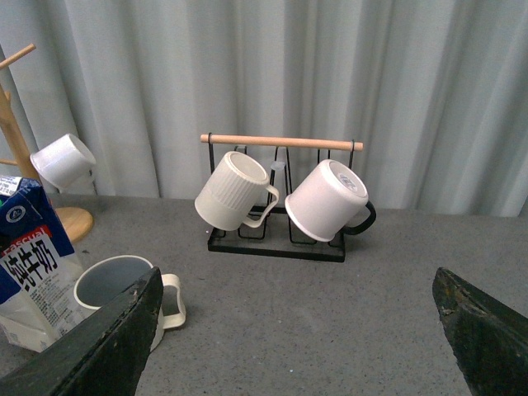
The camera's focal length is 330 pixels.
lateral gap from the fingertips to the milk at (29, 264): left by 23.1 centimeters
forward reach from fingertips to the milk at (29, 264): 16.1 centimeters
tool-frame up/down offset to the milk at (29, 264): down by 13.6 centimeters
